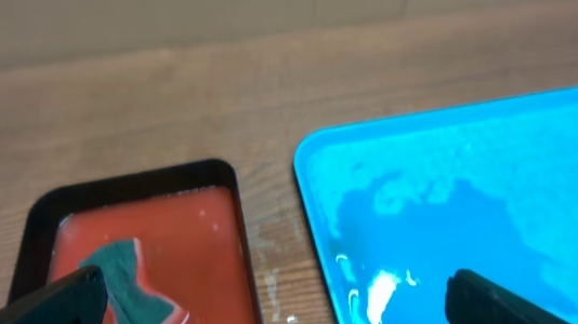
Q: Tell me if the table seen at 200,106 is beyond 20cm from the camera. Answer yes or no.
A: Yes.
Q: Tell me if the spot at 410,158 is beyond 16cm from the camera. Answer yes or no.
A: Yes.
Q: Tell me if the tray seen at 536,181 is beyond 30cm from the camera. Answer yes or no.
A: Yes.
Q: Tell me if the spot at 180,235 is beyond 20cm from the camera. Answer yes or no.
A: Yes.
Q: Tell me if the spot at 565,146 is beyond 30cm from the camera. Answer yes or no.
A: Yes.
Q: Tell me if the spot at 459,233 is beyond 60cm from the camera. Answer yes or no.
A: No.
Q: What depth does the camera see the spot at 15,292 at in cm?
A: 26.0cm.
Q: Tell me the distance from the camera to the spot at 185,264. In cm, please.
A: 31.0cm.
